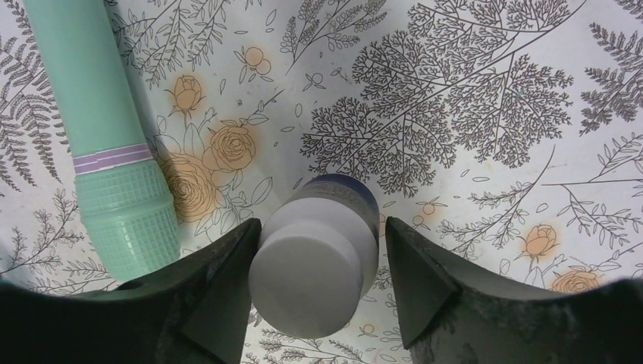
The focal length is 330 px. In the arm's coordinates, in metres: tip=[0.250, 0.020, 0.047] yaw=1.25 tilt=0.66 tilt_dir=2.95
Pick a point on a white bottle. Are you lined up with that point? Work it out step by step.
White bottle: at (313, 268)
Spot straight below the gripper: (322, 226)
Error right in the image: about 0.001 m
Error up in the image: about 0.000 m
Image right, in the arm's axes = (cos(yaw), sin(yaw)) = (cos(1.25), sin(1.25)) = (0.315, 0.949)
Image up, in the arm's axes = (-sin(yaw), cos(yaw)) = (-0.949, 0.315)
Move = error right * image right + error up * image up = 0.001 * (0.315, 0.949) + 0.000 * (-0.949, 0.315) = (0.000, 0.001) m
Target = tip + move = (0.250, 0.020) + (0.000, 0.001) = (0.250, 0.021) m
Length of the move = sqrt(0.000^2 + 0.001^2) = 0.001 m
Lined up (within 0.02 m)? 0.001 < 0.02, so yes
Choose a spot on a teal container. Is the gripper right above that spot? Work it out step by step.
Teal container: at (128, 218)
Spot straight below the gripper: (322, 226)
Error right in the image: about -0.099 m
Error up in the image: about -0.001 m
Image right, in the arm's axes = (cos(yaw), sin(yaw)) = (cos(1.25), sin(1.25)) = (0.315, 0.949)
Image up, in the arm's axes = (-sin(yaw), cos(yaw)) = (-0.949, 0.315)
Move = error right * image right + error up * image up = -0.099 * (0.315, 0.949) + (-0.001) * (-0.949, 0.315) = (-0.030, -0.094) m
Target = tip + move = (0.250, 0.020) + (-0.030, -0.094) = (0.220, -0.074) m
Length of the move = sqrt((-0.030)^2 + (-0.094)^2) = 0.099 m
Lined up (within 0.02 m)? 0.099 >= 0.02, so no
